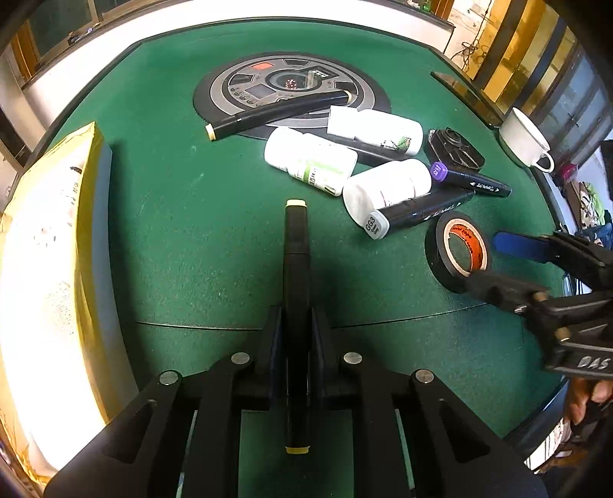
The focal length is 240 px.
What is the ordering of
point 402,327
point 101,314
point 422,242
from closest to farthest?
point 101,314 < point 402,327 < point 422,242

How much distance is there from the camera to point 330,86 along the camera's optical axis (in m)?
0.218

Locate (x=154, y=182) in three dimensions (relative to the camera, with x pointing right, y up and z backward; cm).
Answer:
(-11.2, 5.5, -15.8)

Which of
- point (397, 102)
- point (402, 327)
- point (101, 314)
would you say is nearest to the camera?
point (101, 314)

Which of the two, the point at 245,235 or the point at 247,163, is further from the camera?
the point at 247,163

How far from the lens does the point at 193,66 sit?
24.0 centimetres

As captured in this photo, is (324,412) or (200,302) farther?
(200,302)

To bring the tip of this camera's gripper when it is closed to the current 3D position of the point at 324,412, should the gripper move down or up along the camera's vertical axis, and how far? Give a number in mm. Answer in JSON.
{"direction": "down", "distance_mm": 53}

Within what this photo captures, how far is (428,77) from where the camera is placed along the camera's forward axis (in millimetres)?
278

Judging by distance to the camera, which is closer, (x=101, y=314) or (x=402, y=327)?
(x=101, y=314)

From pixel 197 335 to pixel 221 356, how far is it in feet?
0.060

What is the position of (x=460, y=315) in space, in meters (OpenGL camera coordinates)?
(0.117, -0.045, -0.133)

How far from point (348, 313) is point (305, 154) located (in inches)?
3.92

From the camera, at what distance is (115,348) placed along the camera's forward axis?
0.318 ft

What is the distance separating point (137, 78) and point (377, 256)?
42.9 centimetres

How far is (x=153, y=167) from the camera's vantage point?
16.4 centimetres

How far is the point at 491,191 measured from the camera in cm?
16.2

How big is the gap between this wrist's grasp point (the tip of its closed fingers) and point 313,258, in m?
0.035

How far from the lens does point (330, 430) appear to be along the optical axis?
4.09 inches

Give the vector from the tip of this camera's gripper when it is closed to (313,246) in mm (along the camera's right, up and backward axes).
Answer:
(11, 38, -15)

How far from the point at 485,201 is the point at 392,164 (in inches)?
5.17

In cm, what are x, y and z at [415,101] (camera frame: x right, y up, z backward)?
(15.5, 19.4, -23.0)

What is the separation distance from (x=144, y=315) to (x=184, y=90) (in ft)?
0.829

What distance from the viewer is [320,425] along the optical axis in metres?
0.105

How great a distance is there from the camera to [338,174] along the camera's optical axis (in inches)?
5.37

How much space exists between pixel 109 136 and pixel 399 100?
344mm

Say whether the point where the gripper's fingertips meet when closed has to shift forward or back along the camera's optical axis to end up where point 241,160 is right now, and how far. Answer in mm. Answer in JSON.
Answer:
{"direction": "forward", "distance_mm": 38}
